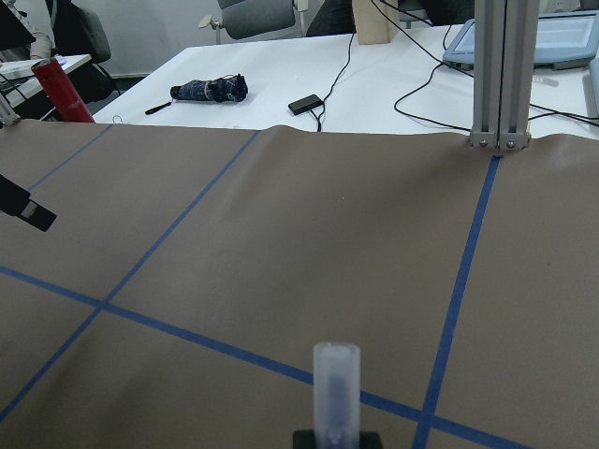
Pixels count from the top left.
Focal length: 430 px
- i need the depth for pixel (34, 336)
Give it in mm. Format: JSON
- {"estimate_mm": 532}
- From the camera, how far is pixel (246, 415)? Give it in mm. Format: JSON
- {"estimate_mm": 387}
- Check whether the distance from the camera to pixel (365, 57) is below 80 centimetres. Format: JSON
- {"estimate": false}
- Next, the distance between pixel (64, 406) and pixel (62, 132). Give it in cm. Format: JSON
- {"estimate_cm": 76.4}
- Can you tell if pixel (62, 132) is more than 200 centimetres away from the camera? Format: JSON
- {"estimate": false}
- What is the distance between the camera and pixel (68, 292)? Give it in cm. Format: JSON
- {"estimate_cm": 57.8}
